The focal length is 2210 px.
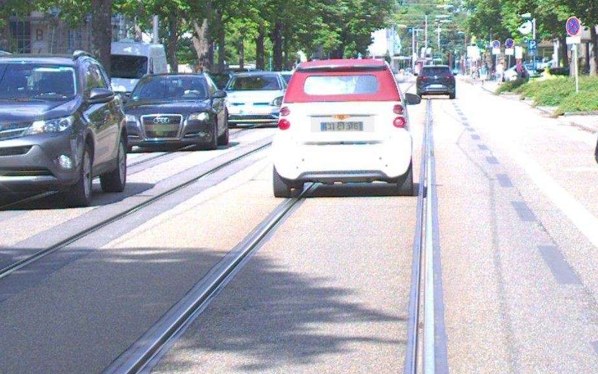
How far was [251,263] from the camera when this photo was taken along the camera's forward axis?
1677 centimetres

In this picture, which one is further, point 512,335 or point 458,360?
point 512,335

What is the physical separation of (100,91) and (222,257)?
25.2 feet

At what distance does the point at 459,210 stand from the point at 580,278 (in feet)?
21.9

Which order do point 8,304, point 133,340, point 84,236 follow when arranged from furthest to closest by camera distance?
point 84,236 > point 8,304 > point 133,340

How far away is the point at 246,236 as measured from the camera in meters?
19.3

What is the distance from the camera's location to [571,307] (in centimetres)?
1370

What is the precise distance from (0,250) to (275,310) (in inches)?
195

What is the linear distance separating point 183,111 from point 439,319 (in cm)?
2624

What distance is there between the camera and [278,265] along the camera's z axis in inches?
651

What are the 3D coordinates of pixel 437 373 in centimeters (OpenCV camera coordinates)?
(69, 91, 1093)

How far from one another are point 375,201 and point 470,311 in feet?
33.4

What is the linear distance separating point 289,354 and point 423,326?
149 centimetres

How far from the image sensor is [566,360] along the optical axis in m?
11.3

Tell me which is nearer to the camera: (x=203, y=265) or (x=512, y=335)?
(x=512, y=335)

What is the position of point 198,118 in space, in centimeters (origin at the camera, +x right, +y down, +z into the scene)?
(-178, -120, 3936)

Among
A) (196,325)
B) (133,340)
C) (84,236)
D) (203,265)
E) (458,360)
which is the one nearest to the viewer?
(458,360)

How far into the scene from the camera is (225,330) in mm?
12646

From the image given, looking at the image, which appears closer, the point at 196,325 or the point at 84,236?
the point at 196,325

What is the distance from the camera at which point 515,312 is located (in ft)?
44.3

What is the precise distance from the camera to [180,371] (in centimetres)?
1104

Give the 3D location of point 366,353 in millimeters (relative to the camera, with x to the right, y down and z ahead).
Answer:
(355, 860, 11531)

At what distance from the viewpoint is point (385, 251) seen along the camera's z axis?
17.5 meters
